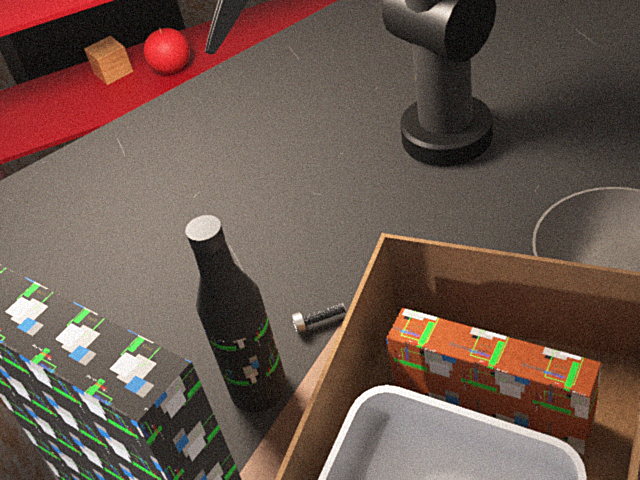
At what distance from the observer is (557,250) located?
3.105ft

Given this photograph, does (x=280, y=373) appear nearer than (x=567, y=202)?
Yes

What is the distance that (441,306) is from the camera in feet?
2.942

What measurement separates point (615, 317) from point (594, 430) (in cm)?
10.6

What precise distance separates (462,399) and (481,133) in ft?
1.269

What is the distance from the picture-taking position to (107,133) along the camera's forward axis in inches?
49.31

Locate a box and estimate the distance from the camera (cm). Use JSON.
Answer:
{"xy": [496, 376], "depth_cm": 76.2}

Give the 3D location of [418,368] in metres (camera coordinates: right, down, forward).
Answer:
(0.091, 0.119, 0.810)

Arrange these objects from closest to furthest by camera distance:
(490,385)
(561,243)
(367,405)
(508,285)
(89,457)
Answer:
(89,457) < (367,405) < (490,385) < (508,285) < (561,243)

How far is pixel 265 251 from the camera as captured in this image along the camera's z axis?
1035 mm

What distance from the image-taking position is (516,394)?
768 mm

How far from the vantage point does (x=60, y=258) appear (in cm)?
108.1

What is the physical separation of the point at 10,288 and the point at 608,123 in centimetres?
77.1

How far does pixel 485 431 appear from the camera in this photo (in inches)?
27.09

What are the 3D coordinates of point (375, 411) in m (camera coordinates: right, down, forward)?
(0.046, 0.143, 0.732)

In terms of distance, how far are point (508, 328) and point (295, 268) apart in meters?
0.257

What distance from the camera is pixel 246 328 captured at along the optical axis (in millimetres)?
790
